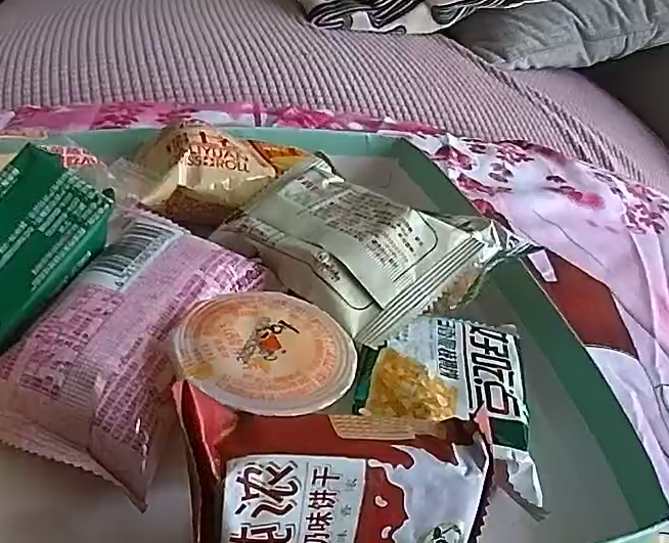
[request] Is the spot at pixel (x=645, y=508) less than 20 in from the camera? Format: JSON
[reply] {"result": true}
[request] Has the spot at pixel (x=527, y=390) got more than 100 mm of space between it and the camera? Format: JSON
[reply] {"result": true}
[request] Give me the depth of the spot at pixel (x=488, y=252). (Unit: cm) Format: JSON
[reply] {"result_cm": 22.8}
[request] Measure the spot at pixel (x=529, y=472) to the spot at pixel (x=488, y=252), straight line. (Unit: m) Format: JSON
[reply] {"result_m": 0.086}
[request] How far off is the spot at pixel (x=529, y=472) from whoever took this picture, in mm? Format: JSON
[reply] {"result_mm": 169}
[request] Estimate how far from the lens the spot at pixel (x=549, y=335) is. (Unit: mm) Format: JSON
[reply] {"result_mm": 234}
